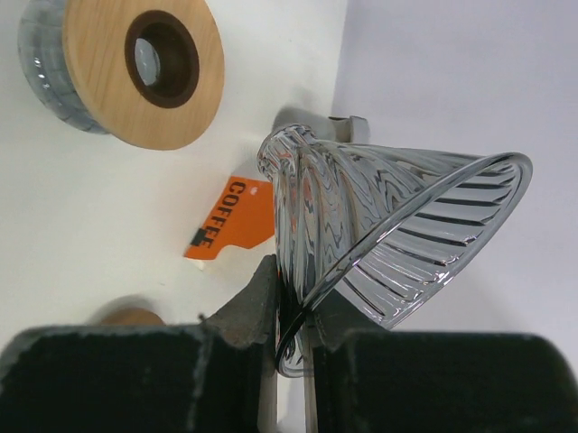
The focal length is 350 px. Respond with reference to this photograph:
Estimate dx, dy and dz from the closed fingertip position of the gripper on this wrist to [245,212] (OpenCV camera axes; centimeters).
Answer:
(-5.7, -2.5, 28.4)

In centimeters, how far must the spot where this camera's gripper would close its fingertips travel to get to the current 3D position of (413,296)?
6.5

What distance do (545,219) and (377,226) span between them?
0.579 m

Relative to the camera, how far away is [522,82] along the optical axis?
0.549 m

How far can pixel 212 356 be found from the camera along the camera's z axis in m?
0.031

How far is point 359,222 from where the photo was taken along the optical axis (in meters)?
0.101

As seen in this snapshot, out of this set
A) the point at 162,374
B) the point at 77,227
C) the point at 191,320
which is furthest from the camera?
the point at 191,320

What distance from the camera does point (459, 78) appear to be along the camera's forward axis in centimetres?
59.5

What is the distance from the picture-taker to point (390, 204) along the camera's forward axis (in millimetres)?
99

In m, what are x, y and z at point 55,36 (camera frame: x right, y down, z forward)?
(-0.179, -0.138, 0.263)

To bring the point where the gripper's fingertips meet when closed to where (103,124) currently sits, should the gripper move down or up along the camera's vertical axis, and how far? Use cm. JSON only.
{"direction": "up", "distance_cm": 7.3}

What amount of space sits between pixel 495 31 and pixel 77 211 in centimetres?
65.0

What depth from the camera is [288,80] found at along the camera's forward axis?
1.805 ft

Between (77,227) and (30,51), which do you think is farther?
(77,227)

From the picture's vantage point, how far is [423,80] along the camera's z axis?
0.625 m

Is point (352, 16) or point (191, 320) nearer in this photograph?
point (191, 320)

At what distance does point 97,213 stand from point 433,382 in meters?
0.354

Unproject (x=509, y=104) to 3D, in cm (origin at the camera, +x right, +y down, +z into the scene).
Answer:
(34.7, -18.4, 55.9)

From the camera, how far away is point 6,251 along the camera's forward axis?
0.269 metres

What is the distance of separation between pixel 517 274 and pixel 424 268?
1.660 ft

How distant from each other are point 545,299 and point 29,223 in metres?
0.676

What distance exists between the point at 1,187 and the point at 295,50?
0.438 metres

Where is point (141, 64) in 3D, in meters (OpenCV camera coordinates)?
(-0.105, -0.106, 0.241)

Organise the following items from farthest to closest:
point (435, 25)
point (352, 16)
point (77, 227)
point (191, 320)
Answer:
point (352, 16) → point (435, 25) → point (191, 320) → point (77, 227)

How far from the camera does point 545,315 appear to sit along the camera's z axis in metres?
0.549

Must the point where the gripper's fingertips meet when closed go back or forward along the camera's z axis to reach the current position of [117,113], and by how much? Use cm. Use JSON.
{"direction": "forward", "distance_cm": 6.4}
